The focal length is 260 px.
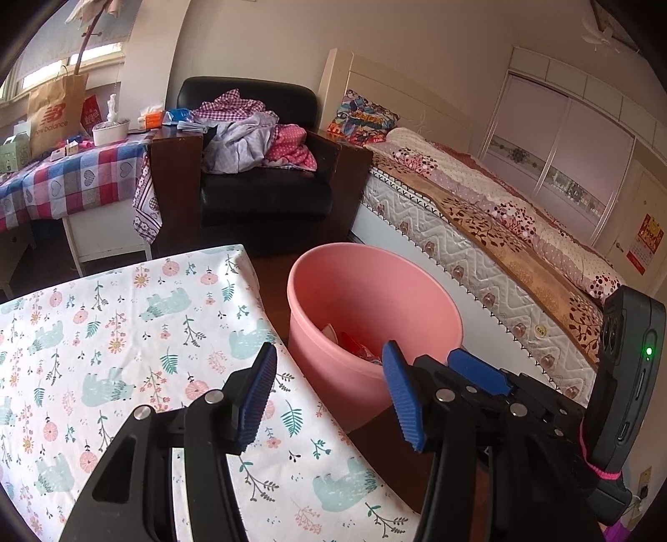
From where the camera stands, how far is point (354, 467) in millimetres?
170

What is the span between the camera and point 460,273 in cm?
84.7

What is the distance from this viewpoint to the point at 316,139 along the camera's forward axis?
3.555ft

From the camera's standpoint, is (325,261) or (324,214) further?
(324,214)

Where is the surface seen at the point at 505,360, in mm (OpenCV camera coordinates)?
(612, 273, 727)

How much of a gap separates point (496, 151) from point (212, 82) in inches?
118.99

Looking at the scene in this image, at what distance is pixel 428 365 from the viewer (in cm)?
15.5

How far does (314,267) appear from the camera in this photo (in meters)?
0.348

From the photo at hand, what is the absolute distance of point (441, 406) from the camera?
7.2cm

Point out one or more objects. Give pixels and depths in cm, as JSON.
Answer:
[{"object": "floral cloth", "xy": [125, 334], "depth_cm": 20.7}, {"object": "pink bin", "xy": [375, 292], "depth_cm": 42.2}]

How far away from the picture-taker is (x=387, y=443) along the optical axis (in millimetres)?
611

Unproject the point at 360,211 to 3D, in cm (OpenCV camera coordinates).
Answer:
(14.4, -35.7, 123.8)

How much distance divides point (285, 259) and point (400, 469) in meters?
0.955

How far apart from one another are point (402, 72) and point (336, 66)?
1.849 ft

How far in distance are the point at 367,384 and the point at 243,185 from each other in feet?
2.847

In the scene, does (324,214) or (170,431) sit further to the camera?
(324,214)

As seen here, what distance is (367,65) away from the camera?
1.221 metres

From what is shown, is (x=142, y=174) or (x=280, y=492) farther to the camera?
(x=142, y=174)
